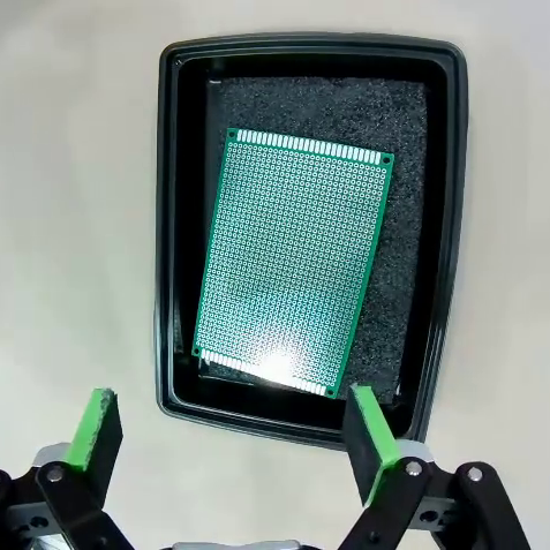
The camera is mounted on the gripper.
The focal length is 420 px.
> From this photo, how wide is the PCB? (Unit: centimeters)
7.9 centimeters
> What's the range from the camera to the shallow black tray? (Unit: centimeters)
19.5 centimeters
> How far from the shallow black tray at (173, 226) is the PCB at (296, 260)? (Unit: centimeters)
6.1 centimeters
> how long is the thing, the PCB
(Unit: centimeters)
12.2 centimeters
